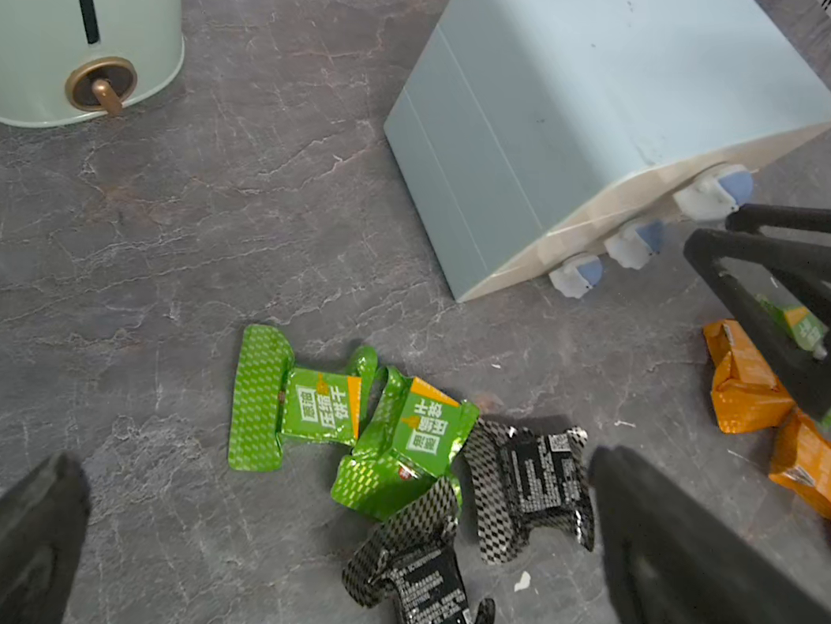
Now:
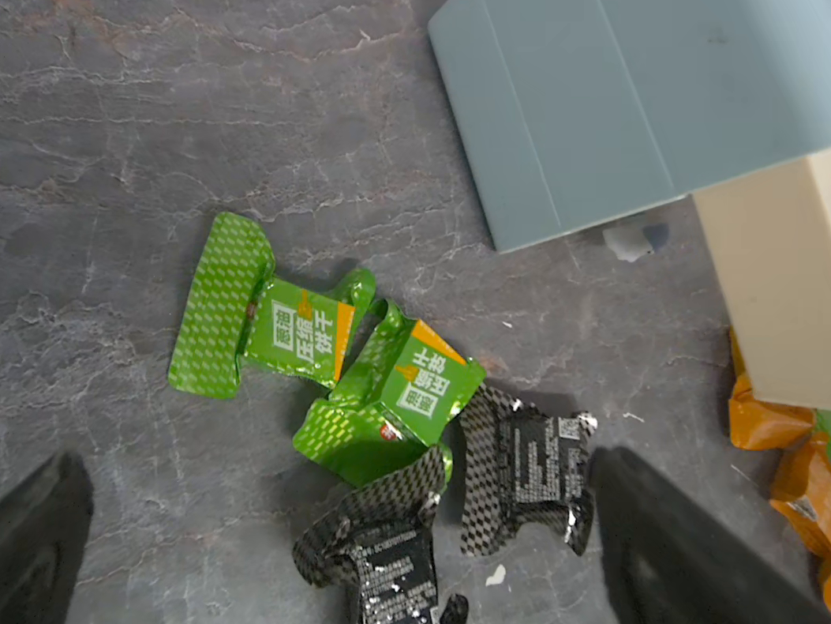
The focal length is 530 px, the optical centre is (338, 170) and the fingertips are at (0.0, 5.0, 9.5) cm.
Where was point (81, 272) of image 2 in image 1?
[153, 393]
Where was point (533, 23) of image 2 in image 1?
[450, 129]
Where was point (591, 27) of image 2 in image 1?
[483, 127]
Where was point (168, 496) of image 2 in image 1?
[243, 555]
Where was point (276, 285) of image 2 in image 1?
[297, 373]
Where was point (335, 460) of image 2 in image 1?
[369, 505]
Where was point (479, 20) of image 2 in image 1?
[414, 126]
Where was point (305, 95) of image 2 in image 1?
[298, 217]
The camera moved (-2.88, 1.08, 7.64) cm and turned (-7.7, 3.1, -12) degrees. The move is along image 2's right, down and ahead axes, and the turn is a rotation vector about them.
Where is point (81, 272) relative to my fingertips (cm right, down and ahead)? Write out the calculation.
Match in image 1: (153, 393)
Lens distortion: small, but non-square pixels can throw off triangulation
Depth ≈ 20.9 cm
Right of the camera ≈ -10.1 cm
Down from the camera ≈ 3.7 cm
Offset = (right, down, depth) - fingertips = (-10.1, 3.7, 20.9) - (0.0, 5.0, 9.5) = (-10.1, -1.3, 11.4) cm
Is that point where the fingertips would close? no
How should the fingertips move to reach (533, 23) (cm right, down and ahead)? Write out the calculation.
Match in image 1: (450, 129)
Lens distortion: small
Without the rotation = (450, 129) rotated by (7.7, -3.1, 12) degrees = (436, 79)
Parallax in x = 436 - 533 = -97 px
Pixels from centre = 436 - 338 = 98 px
Depth = (focal length * move right - pixels from centre * move ahead) / parallax = (530 * (-2.88) - 98 * 7.64) / (-97) = (-1526.4 - 748.72) / (-97) = -2275.12 / (-97) = 23.5 cm
Right of the camera ≈ 8.7 cm
Down from the camera ≈ -6.1 cm
Offset = (right, down, depth) - fingertips = (8.7, -6.1, 23.5) - (0.0, 5.0, 9.5) = (8.7, -11.1, 14.0) cm
Is that point where the fingertips would close? no
